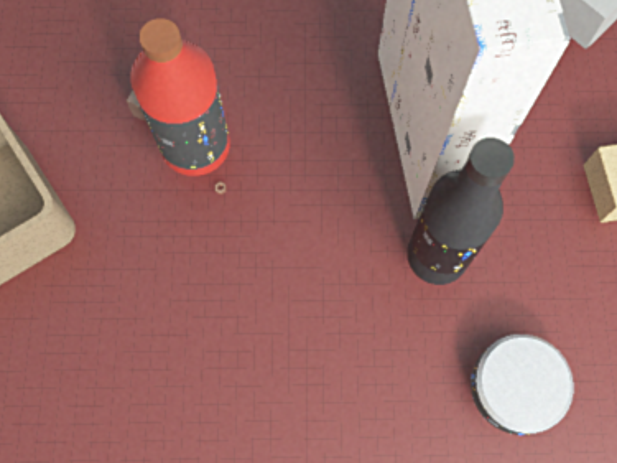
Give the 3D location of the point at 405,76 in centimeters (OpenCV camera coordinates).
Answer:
(8.6, -13.7, 68.8)

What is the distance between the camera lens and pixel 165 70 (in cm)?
61.1

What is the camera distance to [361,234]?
746mm

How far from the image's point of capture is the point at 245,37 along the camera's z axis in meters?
0.813

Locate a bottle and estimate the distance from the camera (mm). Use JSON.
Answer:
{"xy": [180, 99], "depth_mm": 631}

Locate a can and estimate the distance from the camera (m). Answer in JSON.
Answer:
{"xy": [522, 384], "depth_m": 0.667}

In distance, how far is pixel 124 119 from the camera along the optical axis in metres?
0.784

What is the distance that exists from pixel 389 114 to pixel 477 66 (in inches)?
12.14

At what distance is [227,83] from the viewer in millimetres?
797

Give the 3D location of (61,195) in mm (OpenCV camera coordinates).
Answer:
(-236, -35, 759)

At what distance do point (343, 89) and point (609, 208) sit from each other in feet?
0.937

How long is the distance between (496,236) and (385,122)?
0.519 feet

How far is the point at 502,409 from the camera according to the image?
0.661 m

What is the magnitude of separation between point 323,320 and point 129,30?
36.3cm

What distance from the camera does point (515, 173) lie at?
76.6cm

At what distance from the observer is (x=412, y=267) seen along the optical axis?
73.0 centimetres
